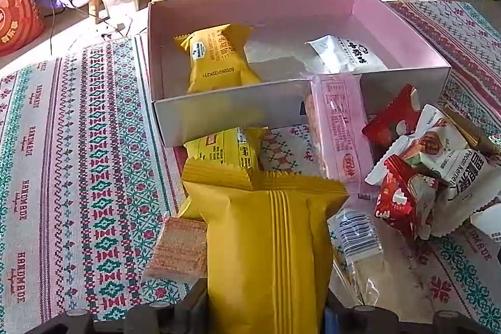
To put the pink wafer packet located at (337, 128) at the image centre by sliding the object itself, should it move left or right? Left
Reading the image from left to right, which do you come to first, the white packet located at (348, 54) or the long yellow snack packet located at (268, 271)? The long yellow snack packet
